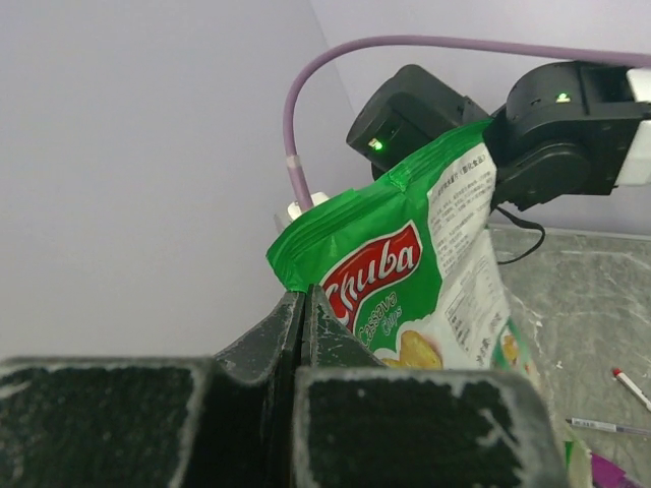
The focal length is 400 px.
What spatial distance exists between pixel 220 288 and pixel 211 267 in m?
0.039

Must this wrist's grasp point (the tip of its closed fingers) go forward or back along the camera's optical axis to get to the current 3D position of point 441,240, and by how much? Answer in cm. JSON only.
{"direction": "forward", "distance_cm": 6.7}

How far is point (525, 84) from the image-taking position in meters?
0.267

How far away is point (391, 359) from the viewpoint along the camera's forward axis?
0.191 meters

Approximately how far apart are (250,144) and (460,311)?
1.513 ft

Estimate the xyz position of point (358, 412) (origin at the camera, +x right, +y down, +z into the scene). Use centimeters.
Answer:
(0.3, 1.3, 3.2)

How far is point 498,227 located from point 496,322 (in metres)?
0.579

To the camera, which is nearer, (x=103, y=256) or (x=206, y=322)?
(x=103, y=256)

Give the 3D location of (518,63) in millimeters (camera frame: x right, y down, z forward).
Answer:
(291, -276, 593)

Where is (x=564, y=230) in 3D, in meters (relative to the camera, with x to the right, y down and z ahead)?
(0.450, -0.031, 0.743)

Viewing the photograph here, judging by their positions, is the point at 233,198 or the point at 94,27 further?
the point at 233,198

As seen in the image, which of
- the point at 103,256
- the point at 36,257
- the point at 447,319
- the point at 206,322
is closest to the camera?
the point at 447,319

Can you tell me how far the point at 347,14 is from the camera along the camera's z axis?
25.76 inches

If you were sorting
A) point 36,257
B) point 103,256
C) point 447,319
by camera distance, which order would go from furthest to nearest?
point 103,256, point 36,257, point 447,319

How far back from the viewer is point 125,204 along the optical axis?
0.473m

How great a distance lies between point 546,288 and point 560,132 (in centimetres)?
52.9

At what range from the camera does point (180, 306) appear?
0.555 m

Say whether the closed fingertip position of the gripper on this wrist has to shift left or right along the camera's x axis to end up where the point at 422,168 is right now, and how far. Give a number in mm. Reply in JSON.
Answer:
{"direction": "right", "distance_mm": 47}

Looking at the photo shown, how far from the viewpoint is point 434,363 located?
0.220m

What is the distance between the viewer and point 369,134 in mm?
277

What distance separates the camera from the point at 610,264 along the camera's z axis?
2.170ft

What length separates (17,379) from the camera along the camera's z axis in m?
0.034

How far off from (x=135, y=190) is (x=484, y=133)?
1.311 ft

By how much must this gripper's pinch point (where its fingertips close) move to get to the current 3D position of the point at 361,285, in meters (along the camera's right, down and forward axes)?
(0.014, -0.003, 0.018)

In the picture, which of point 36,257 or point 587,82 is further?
point 36,257

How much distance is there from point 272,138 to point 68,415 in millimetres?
648

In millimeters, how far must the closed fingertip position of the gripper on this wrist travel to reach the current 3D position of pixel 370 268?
30
